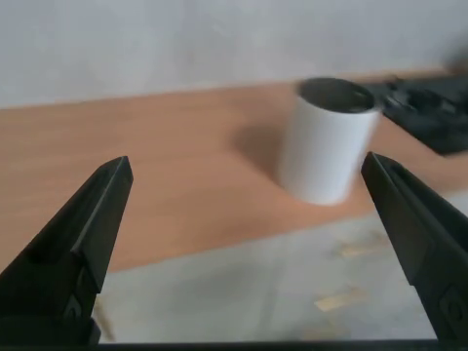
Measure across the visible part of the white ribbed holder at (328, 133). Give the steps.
Real size ≈ 22.4 cm
Opposite edges: (311, 202), (343, 80)
Size in pixels = √((343 − 311)² + (202 − 80)²) = 126 px
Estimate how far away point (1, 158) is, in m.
0.661
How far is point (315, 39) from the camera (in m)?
1.005
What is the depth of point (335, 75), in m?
1.118
